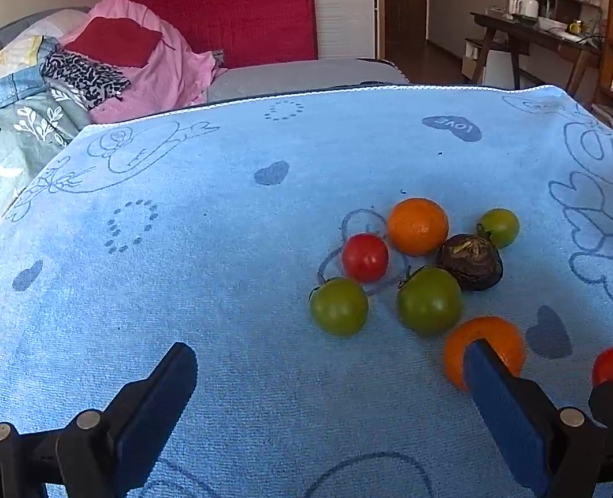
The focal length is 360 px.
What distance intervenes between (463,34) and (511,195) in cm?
409.2

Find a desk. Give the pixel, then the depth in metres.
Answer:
[536,32], 1.308 metres

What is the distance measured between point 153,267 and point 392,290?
15.8cm

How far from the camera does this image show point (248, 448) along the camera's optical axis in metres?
0.142

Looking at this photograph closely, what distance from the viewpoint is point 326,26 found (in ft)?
8.982

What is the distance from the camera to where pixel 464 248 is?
0.192 meters

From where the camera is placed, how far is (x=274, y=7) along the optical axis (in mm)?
2393

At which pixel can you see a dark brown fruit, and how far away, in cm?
[470, 261], 18.9 cm

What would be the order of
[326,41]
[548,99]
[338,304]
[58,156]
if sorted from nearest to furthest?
1. [338,304]
2. [58,156]
3. [548,99]
4. [326,41]

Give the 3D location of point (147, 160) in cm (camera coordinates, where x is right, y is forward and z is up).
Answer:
(-17.0, 34.4, 9.3)

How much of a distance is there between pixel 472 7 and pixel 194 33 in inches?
110.34

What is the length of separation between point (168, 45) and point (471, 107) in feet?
5.659

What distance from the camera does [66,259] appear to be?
24.2 cm

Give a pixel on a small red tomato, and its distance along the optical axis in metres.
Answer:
(364, 257), 0.199 metres

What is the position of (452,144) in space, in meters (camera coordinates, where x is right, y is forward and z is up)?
(0.146, 0.328, 0.106)

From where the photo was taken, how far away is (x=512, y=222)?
210 mm

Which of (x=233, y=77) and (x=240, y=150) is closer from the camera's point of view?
(x=240, y=150)

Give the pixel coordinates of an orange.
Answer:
(493, 335)

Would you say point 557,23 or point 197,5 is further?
point 197,5

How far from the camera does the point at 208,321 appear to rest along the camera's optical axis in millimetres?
196

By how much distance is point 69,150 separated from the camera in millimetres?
405
